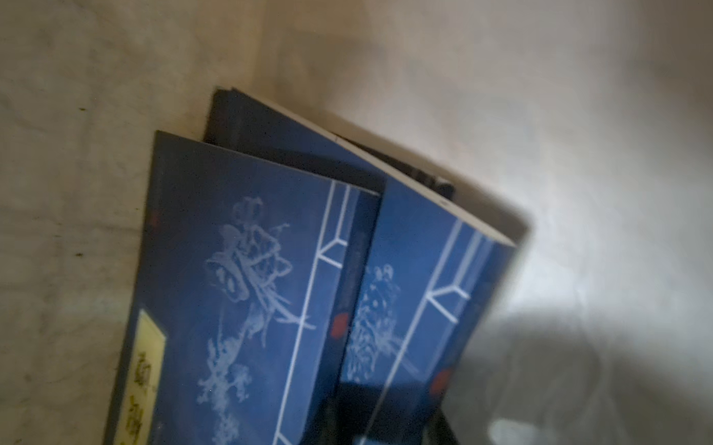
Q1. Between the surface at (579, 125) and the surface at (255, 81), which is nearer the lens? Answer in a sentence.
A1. The surface at (579, 125) is in front.

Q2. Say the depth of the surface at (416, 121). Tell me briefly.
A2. Maybe 10.3 centimeters.

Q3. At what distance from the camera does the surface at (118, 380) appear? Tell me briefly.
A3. 15.0 centimeters from the camera.

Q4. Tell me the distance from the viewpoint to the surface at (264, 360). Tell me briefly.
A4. Estimated at 9.9 centimeters.

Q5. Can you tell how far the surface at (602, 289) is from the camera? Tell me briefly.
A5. Roughly 7.6 centimeters.

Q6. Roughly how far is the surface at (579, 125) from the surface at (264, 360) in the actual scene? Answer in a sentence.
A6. My estimate is 10.0 centimeters.

